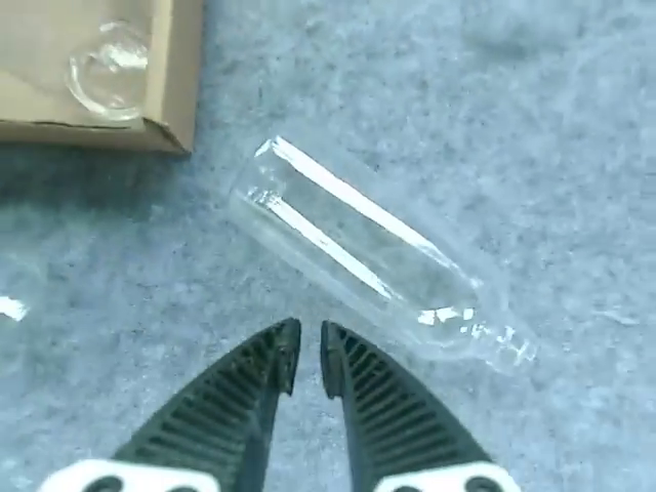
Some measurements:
Input: What's the depth of the uncapped bottle at <360, 247> in this frame?
Output: The uncapped bottle at <360, 247> sits about 176 millimeters away.
Input: What's the depth of the carpet at <573, 123> in this frame?
Output: The carpet at <573, 123> sits about 177 millimeters away.
Input: What's the depth of pixel <568, 306> in this frame?
Output: Pixel <568, 306> sits about 177 millimeters away.
Input: What's the depth of pixel <369, 445> in this frame?
Output: Pixel <369, 445> sits about 86 millimeters away.
Input: What's the depth of pixel <171, 434> in this frame?
Output: Pixel <171, 434> sits about 84 millimeters away.
Input: What's the depth of pixel <293, 445> in this frame?
Output: Pixel <293, 445> sits about 176 millimeters away.
Input: checking depth order, pixel <203, 447> or pixel <121, 202> nearer the camera?
Output: Pixel <203, 447>, I think.
Input: Please tell me the depth of pixel <258, 259> as seen from the camera.
Output: It's about 175 millimeters away.
